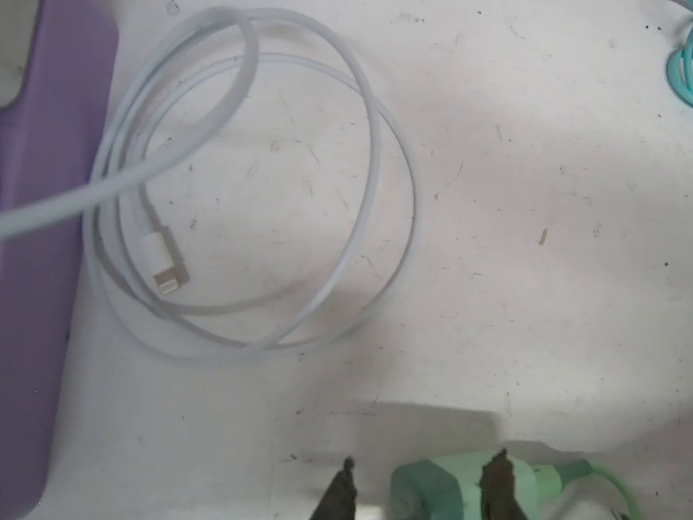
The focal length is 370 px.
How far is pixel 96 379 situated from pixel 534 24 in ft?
0.735

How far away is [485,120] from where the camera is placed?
15.9 centimetres

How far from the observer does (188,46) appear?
0.508ft

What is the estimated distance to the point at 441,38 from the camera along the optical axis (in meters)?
0.163

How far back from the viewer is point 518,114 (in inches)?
6.31

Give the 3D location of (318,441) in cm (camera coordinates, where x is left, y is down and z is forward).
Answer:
(0.9, 6.1, 13.5)

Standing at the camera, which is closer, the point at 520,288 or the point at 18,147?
the point at 18,147

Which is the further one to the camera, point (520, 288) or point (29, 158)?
point (520, 288)

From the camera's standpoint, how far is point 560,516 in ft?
0.438

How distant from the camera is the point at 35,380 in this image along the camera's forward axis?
12.2cm

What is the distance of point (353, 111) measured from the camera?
0.509 feet

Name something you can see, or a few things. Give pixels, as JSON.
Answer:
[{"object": "mint-green plug", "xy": [438, 518]}]

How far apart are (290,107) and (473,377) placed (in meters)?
0.124

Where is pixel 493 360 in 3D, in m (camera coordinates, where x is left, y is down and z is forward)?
(-0.061, 0.038, 0.142)

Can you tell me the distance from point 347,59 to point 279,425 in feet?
0.447

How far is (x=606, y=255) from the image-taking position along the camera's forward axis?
6.00 inches

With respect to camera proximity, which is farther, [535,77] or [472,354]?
[535,77]
